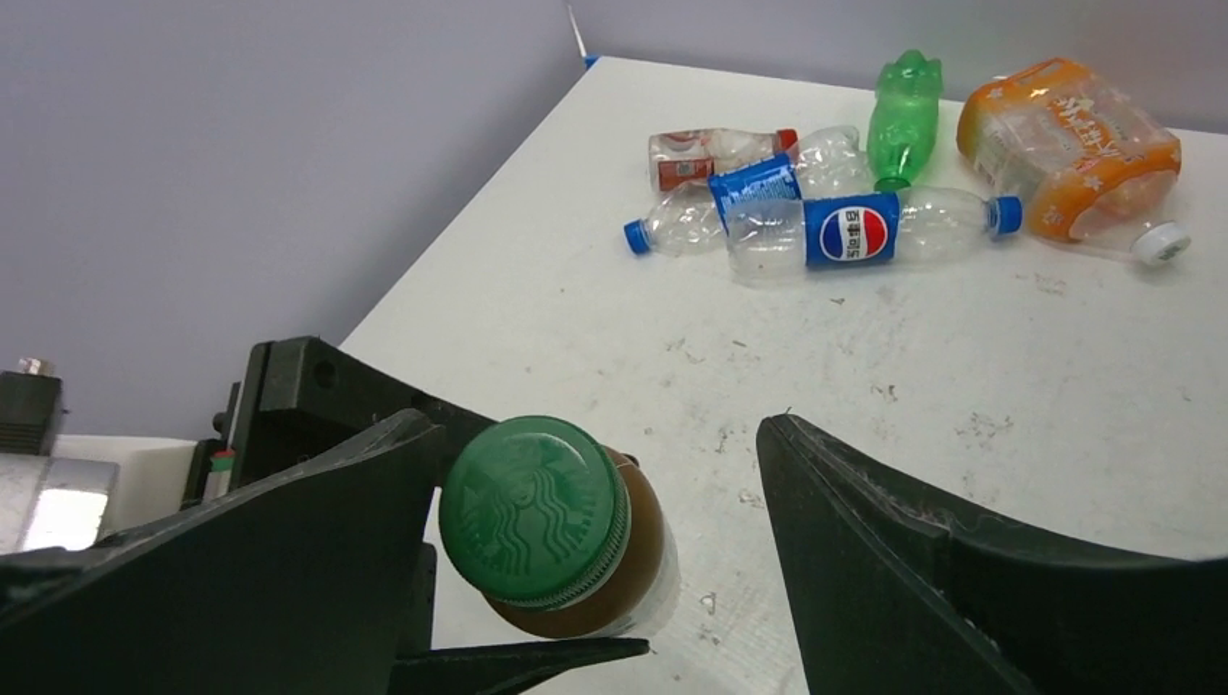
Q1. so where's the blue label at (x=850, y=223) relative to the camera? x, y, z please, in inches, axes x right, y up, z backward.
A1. (7.8, 4.0, -20.3)

